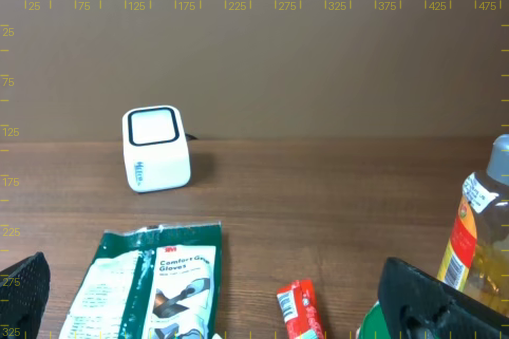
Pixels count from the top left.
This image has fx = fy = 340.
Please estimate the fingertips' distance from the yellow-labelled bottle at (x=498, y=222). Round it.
The straight-line distance between the gripper tips and the yellow-labelled bottle at (x=498, y=222) is 0.22 m.
